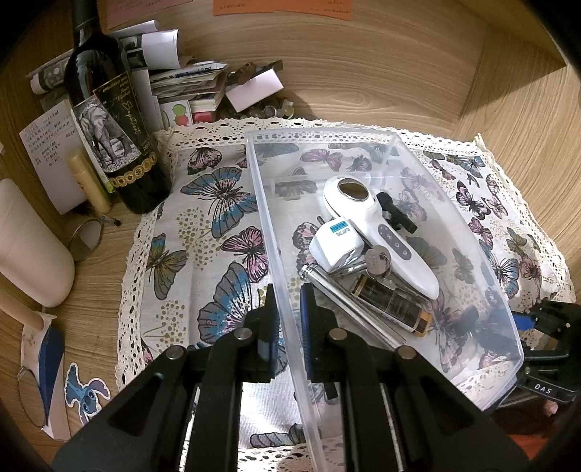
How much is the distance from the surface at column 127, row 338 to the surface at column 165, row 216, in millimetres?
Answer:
About 134 millimetres
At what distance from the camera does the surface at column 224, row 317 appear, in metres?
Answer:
About 0.160 metres
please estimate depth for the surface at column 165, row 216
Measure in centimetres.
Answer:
About 21.6 centimetres
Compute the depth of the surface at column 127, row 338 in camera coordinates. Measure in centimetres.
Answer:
About 13.9 centimetres
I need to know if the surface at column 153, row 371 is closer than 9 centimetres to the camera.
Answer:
Yes
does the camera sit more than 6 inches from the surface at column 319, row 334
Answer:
No
